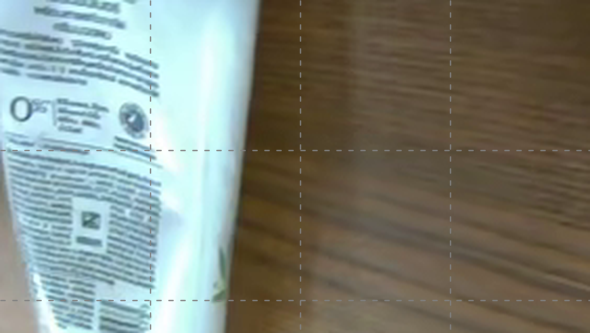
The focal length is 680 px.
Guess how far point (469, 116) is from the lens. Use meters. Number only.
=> 0.139
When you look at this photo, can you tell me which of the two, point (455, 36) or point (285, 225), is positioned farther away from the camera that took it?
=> point (285, 225)
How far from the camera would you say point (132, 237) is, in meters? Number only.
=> 0.167
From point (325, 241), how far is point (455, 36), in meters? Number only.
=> 0.069
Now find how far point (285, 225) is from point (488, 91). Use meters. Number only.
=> 0.072
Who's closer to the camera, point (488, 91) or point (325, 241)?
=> point (488, 91)
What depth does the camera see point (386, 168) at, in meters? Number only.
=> 0.157
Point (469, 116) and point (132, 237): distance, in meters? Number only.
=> 0.084
